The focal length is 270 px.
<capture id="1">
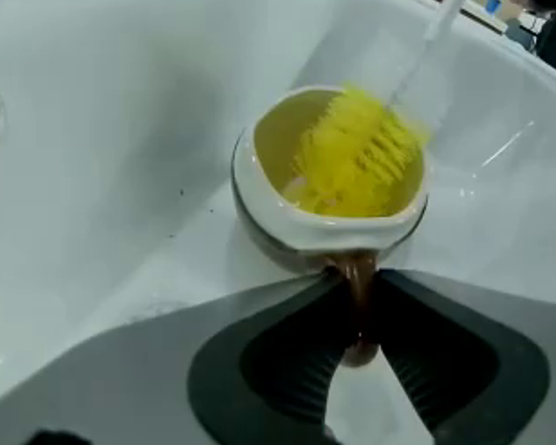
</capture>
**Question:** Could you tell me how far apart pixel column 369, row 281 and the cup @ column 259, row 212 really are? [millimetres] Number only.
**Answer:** 51

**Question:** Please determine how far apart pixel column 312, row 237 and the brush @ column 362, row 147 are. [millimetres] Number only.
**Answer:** 46

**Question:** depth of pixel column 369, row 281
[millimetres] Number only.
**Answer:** 100

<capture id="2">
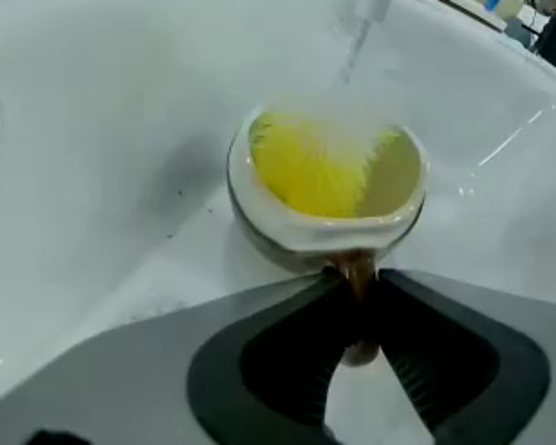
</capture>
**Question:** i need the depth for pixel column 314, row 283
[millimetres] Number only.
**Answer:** 96

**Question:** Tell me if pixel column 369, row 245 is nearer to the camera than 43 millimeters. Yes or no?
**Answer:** No

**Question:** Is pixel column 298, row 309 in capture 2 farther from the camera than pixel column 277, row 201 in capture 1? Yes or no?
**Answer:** No

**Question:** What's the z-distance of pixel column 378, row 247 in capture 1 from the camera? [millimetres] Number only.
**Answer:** 102

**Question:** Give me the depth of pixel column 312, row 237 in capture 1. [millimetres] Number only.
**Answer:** 106

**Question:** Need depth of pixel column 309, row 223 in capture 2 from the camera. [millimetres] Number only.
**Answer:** 107

